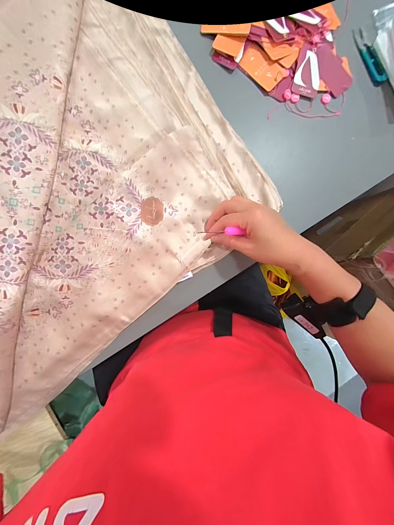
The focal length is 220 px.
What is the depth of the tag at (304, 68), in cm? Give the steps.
Edges: (312, 49), (302, 96)
True size ≈ 8.2 cm
Size in pixels = √((312 - 302)² + (96 - 49)²) = 48 px
Depth = focal length · true size / size in pixels = 220 · 8.2 / 48 = 37.6 cm
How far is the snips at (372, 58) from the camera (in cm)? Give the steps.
Edges: (358, 30), (382, 84)
True size ≈ 10.2 cm
Size in pixels = √((382 - 358)² + (84 - 30)²) = 59 px
Depth = focal length · true size / size in pixels = 220 · 10.2 / 59 = 38.0 cm
